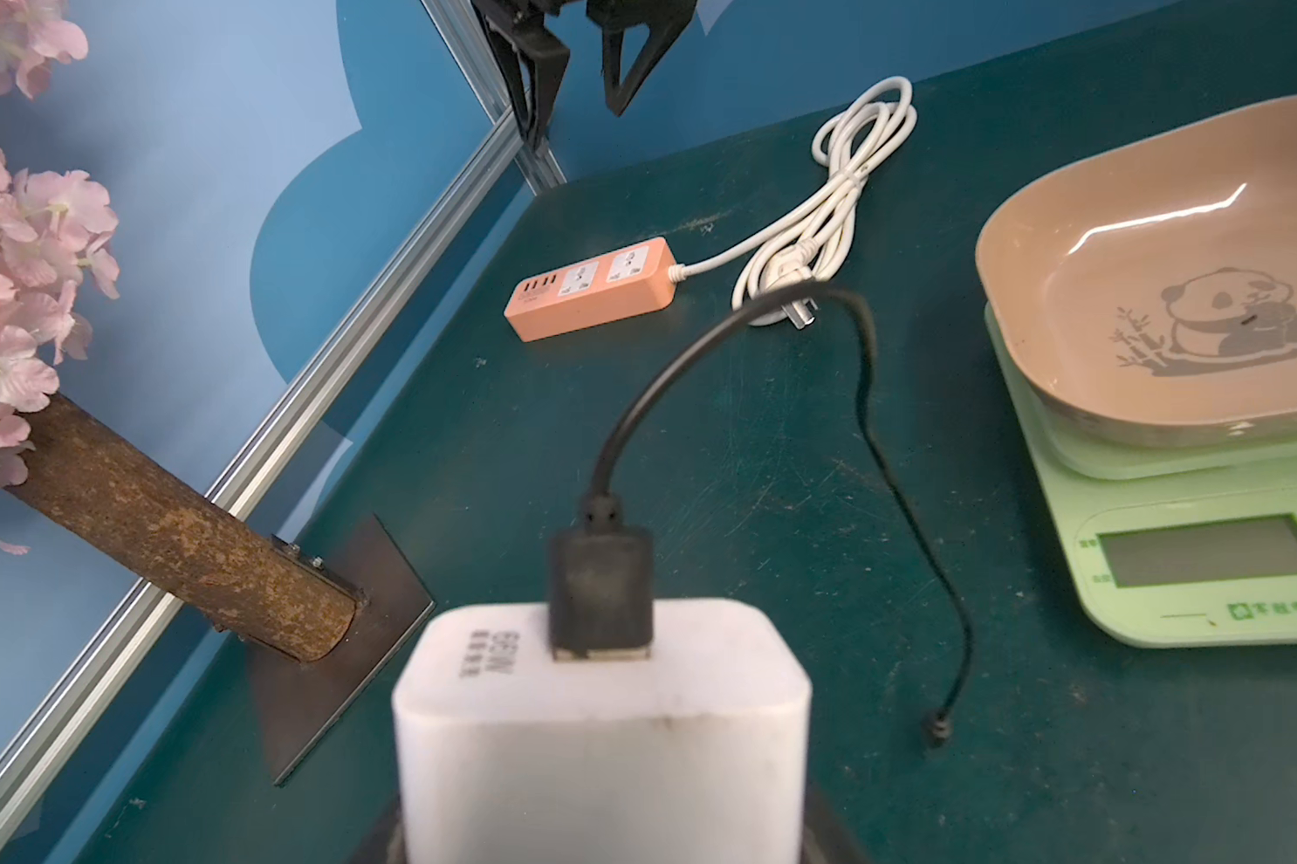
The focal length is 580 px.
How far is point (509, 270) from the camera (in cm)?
62.5
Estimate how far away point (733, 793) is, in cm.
6.5
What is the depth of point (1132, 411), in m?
0.22
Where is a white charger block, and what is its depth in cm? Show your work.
Position in the image: (606, 754)
Edges: (396, 756), (806, 756)
Size in pixels = 806 - 396 = 410 px
True size ~ 4.6 cm
Distance = focal length * true size / size in pixels = 580 * 4.6 / 410 = 6.5 cm
